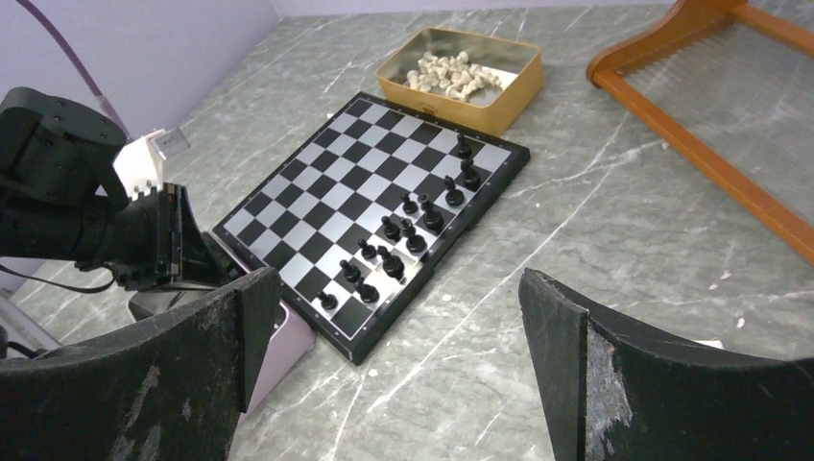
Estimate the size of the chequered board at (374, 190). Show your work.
Physical size: about 27.3 cm
Endpoints: (284, 299), (433, 119)
Size in the image = sqrt((433 - 284)^2 + (299 - 119)^2) = 234 px
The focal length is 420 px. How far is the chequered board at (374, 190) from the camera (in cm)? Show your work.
Depth = focal length * physical size / size in the image = 420 * 27.3 / 234 = 49.0 cm
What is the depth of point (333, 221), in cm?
46.7
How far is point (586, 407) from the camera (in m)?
0.09
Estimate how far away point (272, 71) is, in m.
0.76
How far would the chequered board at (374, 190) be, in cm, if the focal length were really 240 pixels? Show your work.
Depth = focal length * physical size / size in the image = 240 * 27.3 / 234 = 28.0 cm
